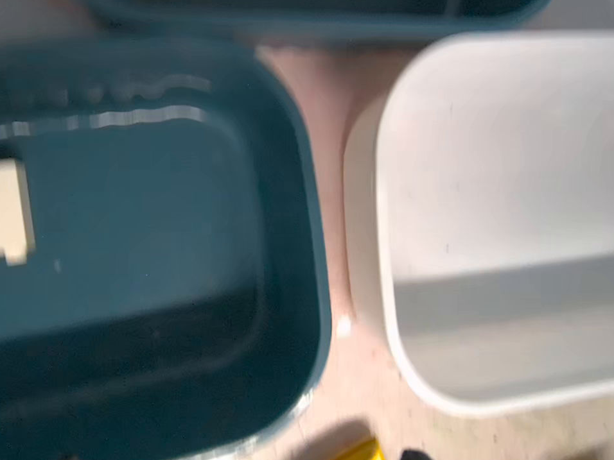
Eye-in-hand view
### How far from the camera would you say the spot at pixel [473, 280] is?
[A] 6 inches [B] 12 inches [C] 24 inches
B

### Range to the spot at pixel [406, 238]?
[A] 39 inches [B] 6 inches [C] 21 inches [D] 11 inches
D

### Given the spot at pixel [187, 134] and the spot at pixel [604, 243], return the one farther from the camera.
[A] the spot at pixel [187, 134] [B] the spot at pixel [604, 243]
B

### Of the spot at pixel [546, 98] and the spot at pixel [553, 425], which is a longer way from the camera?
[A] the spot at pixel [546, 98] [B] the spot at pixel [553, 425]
B

